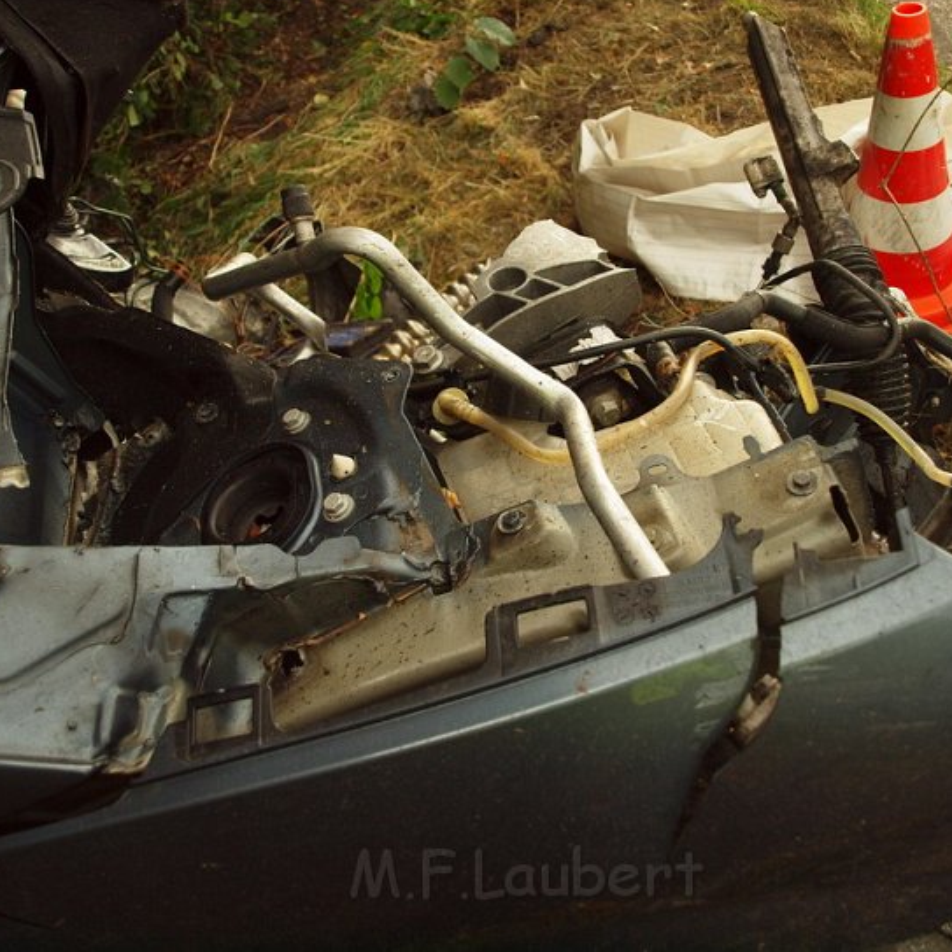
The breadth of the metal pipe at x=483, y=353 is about 0.02 metres.
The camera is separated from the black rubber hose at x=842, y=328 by 1.56 metres.
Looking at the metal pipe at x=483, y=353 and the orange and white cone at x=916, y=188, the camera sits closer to the metal pipe.
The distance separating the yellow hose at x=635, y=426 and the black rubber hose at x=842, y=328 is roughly 0.30 metres.
